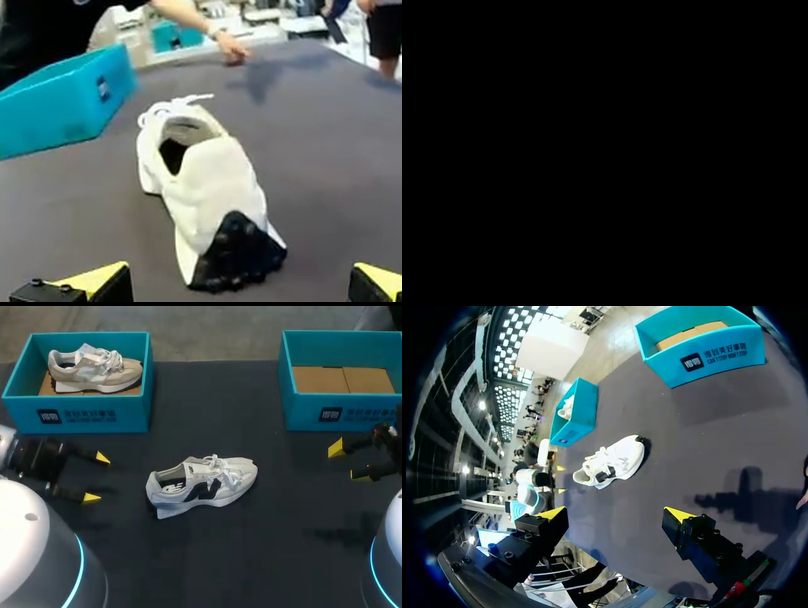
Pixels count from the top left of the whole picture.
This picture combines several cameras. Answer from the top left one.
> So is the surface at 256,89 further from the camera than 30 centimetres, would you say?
Yep.
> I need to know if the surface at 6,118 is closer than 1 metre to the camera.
Yep.
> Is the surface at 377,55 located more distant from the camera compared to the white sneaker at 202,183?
Yep.
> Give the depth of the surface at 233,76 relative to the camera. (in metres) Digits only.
0.786
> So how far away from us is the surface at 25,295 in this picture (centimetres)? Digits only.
6.9
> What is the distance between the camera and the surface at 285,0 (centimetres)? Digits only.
377.5
